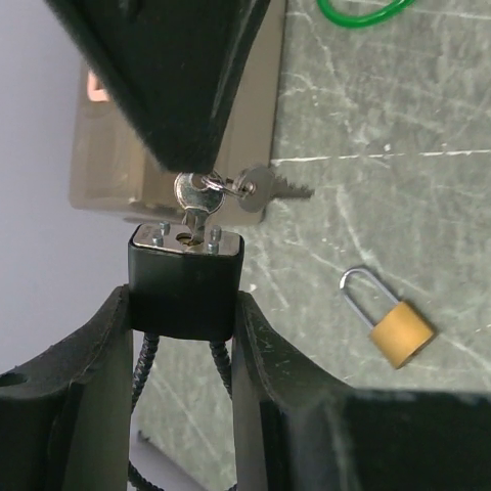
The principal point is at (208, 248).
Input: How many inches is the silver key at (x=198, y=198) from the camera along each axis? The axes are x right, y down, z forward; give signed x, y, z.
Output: -0.1, -0.5, 4.9
